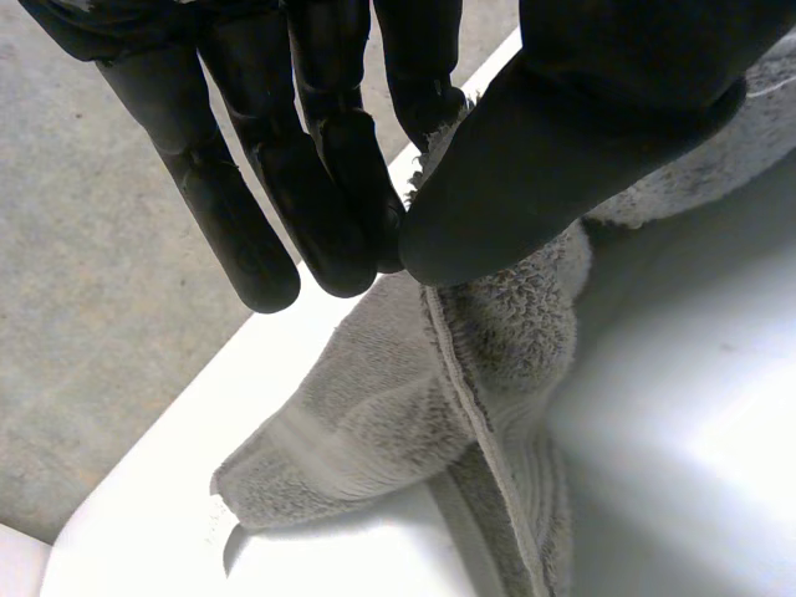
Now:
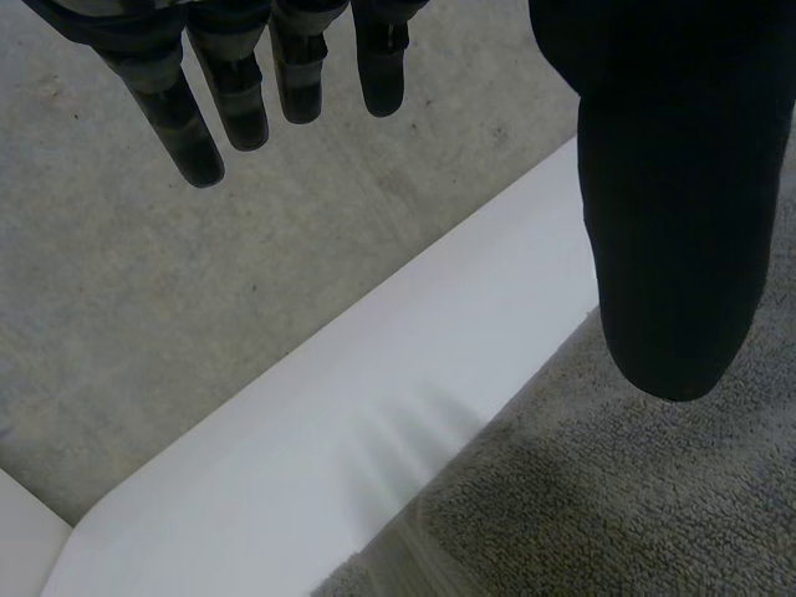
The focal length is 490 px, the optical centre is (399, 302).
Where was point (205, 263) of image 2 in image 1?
[128, 266]
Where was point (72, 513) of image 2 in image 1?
[47, 531]
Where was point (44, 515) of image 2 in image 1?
[18, 540]
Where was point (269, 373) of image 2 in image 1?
[215, 360]
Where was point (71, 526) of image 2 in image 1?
[49, 544]
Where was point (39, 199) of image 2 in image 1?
out of view
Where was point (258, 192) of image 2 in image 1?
[166, 188]
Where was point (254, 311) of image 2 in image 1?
[187, 304]
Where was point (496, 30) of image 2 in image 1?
out of view
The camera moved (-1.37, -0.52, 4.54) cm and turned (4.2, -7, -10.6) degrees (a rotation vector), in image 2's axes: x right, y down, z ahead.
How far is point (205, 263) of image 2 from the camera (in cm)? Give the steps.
In image 1: (128, 266)
Lens distortion: small
Without the rotation = (128, 266) rotated by (-4.2, 7, 10.6) degrees = (210, 262)
Shift in x = 210 - 205 = 5 px, too small to triangulate
Depth ≈ 61.9 cm
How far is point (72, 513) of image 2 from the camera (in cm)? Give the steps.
In image 1: (47, 531)
Lens distortion: small
Without the rotation = (47, 531) rotated by (-4.2, 7, 10.6) degrees = (85, 494)
Shift in y = 494 - 513 = -19 px
Pixels from centre = 494 - 302 = 192 px
Depth = (focal length × move down - pixels from centre × move ahead) / shift = (490 × (-0.52) - 192 × 4.54) / (-19) = (-254.8 - 871.68) / (-19) = -1126.48 / (-19) = 59.3 cm
